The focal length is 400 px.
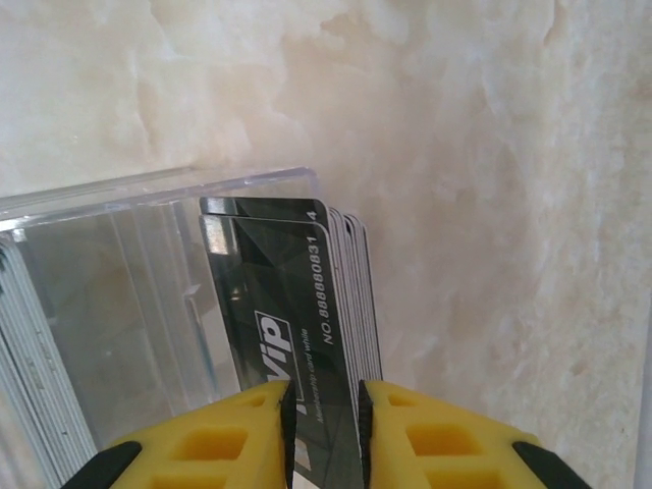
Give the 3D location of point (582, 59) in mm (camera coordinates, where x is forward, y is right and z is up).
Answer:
(221, 143, 105)

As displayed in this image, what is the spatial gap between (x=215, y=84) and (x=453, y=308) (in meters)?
0.16

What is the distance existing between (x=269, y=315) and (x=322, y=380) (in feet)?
0.07

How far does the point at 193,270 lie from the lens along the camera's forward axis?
0.15 metres

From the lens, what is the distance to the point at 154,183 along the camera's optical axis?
0.14 m

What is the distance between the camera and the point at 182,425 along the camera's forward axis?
70 millimetres

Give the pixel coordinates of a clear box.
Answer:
(102, 265)

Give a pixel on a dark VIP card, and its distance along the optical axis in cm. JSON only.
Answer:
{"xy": [285, 306], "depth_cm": 10.1}

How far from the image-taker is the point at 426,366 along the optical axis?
0.22 metres

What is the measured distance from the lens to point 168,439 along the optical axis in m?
0.07

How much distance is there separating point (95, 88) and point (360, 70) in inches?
3.90

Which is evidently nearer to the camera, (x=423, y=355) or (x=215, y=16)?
(x=215, y=16)

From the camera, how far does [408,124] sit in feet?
0.59

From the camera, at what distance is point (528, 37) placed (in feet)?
0.66

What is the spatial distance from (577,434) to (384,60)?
0.30m

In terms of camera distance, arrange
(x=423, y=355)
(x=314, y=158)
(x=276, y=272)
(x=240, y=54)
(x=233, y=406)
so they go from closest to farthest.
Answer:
(x=233, y=406)
(x=276, y=272)
(x=240, y=54)
(x=314, y=158)
(x=423, y=355)

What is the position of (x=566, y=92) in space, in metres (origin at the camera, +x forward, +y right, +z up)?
(0.220, 0.134, 0.087)

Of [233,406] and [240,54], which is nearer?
[233,406]

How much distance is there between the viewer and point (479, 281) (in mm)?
221
